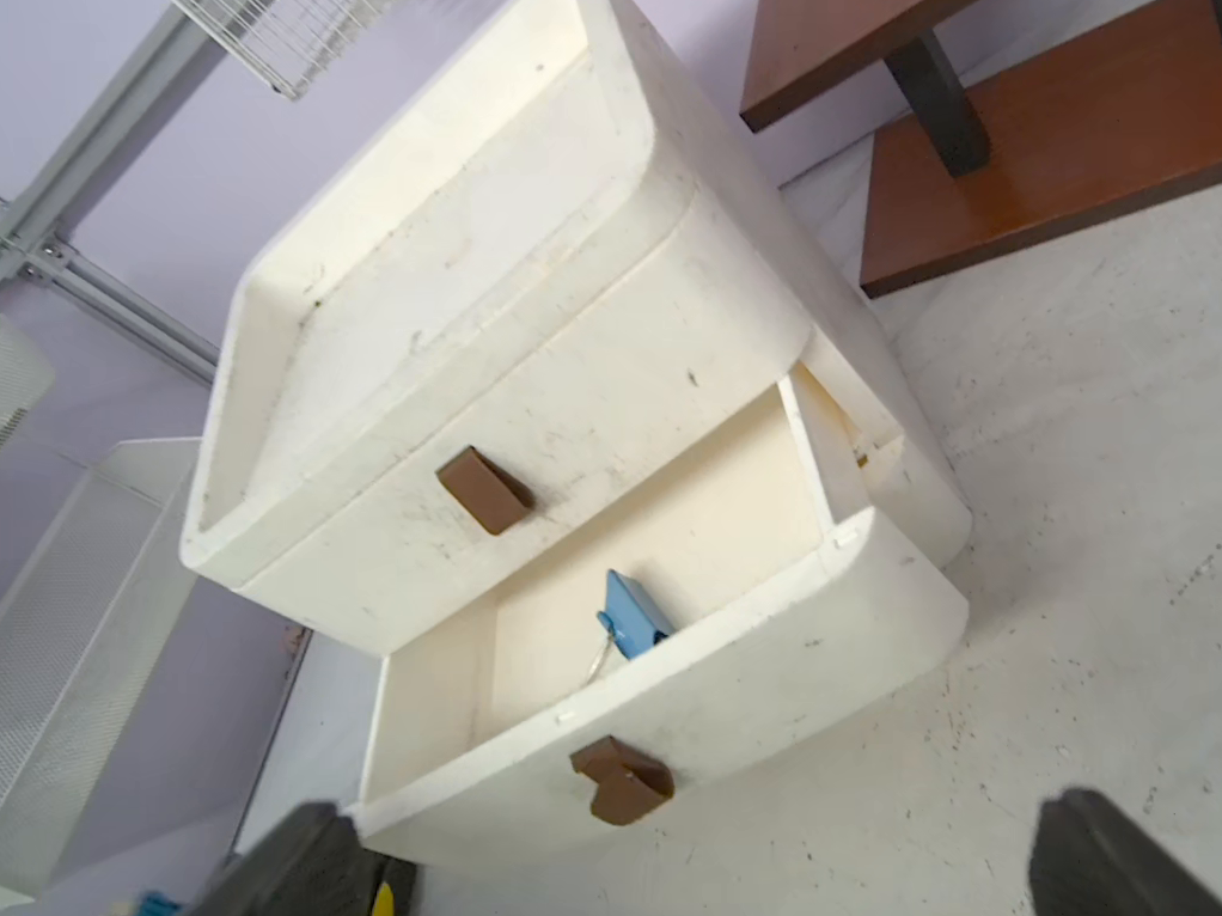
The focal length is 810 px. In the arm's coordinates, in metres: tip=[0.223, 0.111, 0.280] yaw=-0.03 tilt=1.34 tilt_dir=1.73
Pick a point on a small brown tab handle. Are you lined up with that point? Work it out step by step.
Small brown tab handle: at (634, 776)
Going straight down, the gripper lands: below the picture
Offset right in the picture ≈ -0.147 m
Offset up in the picture ≈ 0.090 m
Picture right, in the arm's axes = (cos(yaw), sin(yaw)) = (cos(-0.03), sin(-0.03)) = (1.000, -0.030)
Picture up, in the arm's axes = (-sin(yaw), cos(yaw)) = (0.030, 1.000)
Move = offset right × picture right + offset up × picture up = -0.147 × (1.000, -0.030) + 0.090 × (0.030, 1.000) = (-0.144, 0.094) m
Target = tip + move = (0.223, 0.111) + (-0.144, 0.094) = (0.079, 0.205) m
Length of the move = √((-0.144)² + 0.094²) = 0.172 m
Lined up (within 0.02 m)? 0.172 ≥ 0.02, so no
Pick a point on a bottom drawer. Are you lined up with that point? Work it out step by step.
Bottom drawer: at (810, 608)
Going straight down, the gripper lands: below the picture
Offset right in the picture ≈ -0.053 m
Offset up in the picture ≈ 0.113 m
Picture right, in the arm's axes = (cos(yaw), sin(yaw)) = (cos(-0.03), sin(-0.03)) = (1.000, -0.030)
Picture up, in the arm's axes = (-sin(yaw), cos(yaw)) = (0.030, 1.000)
Move = offset right × picture right + offset up × picture up = -0.053 × (1.000, -0.030) + 0.113 × (0.030, 1.000) = (-0.050, 0.115) m
Target = tip + move = (0.223, 0.111) + (-0.050, 0.115) = (0.173, 0.226) m
Length of the move = √((-0.050)² + 0.115²) = 0.125 m
Lined up (within 0.02 m)? 0.125 ≥ 0.02, so no
